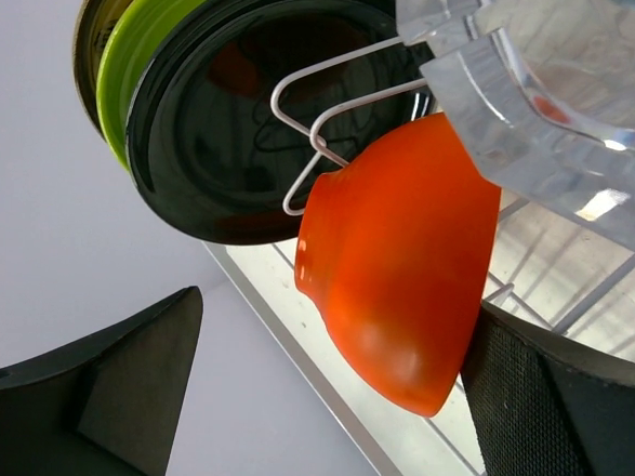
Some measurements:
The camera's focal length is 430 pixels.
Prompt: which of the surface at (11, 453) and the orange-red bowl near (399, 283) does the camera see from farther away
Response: orange-red bowl near (399, 283)

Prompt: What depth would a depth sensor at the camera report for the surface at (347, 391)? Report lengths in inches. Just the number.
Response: 26.8

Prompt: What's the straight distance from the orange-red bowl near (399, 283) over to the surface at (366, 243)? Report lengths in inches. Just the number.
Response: 0.6

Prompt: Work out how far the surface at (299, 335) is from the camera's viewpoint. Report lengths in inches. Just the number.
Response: 29.9

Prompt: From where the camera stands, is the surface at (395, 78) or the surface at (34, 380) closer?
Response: surface at (34, 380)

